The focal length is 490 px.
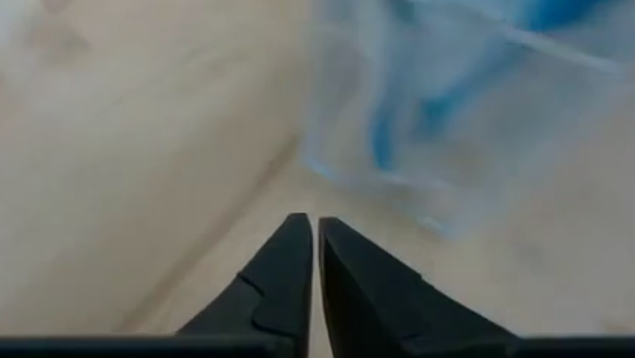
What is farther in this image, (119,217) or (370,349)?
(119,217)

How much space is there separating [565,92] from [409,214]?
0.258 ft

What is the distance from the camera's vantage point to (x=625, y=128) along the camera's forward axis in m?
0.176

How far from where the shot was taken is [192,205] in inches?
5.78

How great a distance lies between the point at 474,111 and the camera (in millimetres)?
173

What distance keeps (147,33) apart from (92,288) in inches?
3.76

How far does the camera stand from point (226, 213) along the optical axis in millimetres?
147

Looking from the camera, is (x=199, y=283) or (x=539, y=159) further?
(x=539, y=159)

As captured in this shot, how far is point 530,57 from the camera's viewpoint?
0.185m

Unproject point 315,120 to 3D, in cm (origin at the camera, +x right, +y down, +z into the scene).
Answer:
(-0.1, -2.0, 16.5)

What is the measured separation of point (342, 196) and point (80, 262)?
8.1 cm

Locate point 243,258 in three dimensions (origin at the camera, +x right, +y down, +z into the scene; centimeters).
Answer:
(-2.2, 2.3, 14.2)

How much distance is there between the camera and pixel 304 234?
97 mm

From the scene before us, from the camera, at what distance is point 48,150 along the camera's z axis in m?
0.150

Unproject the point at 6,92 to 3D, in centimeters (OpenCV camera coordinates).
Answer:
(-10.9, -3.0, 15.8)

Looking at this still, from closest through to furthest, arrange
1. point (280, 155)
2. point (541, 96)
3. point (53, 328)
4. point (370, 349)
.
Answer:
point (370, 349), point (53, 328), point (280, 155), point (541, 96)

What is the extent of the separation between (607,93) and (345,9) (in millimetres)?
100

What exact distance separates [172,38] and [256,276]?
0.128m

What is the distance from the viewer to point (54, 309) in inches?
5.10

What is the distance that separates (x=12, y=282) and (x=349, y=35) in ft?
0.458

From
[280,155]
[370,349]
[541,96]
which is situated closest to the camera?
[370,349]

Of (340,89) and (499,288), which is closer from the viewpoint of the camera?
(499,288)

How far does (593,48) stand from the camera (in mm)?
192
